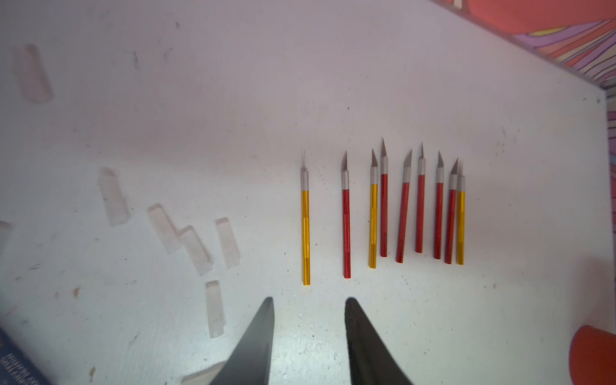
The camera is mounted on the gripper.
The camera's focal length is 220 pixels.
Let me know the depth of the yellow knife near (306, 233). 24 cm
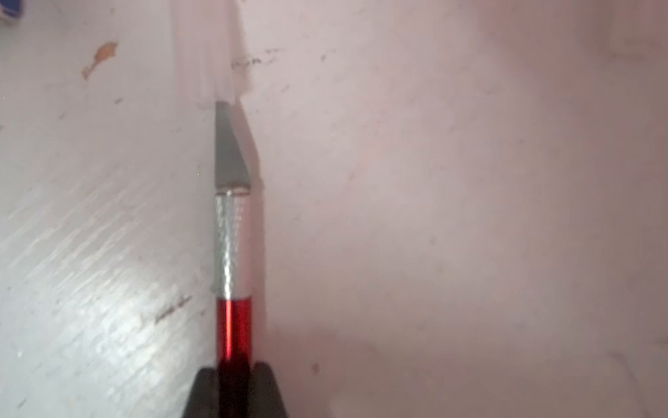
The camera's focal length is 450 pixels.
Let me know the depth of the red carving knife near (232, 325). 10 cm
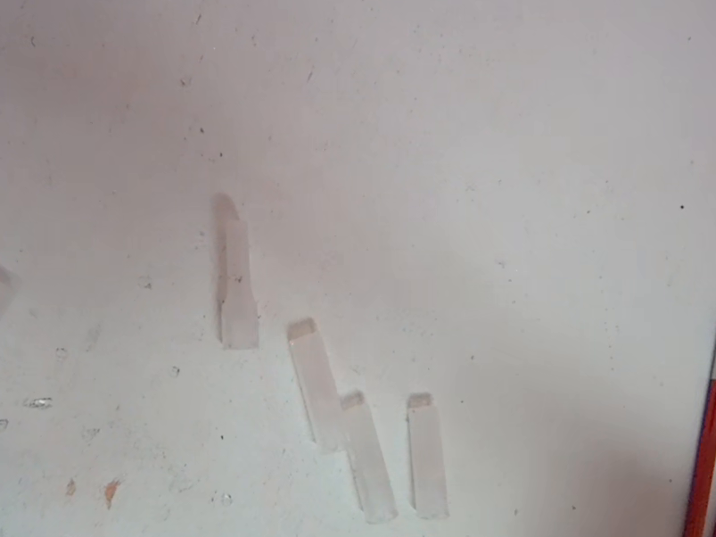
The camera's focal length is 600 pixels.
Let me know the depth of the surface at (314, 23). 23 cm
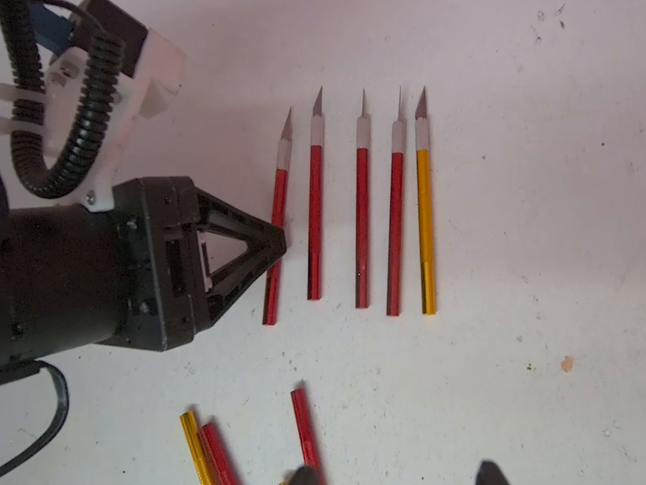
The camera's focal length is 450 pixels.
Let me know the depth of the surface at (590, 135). 24 cm
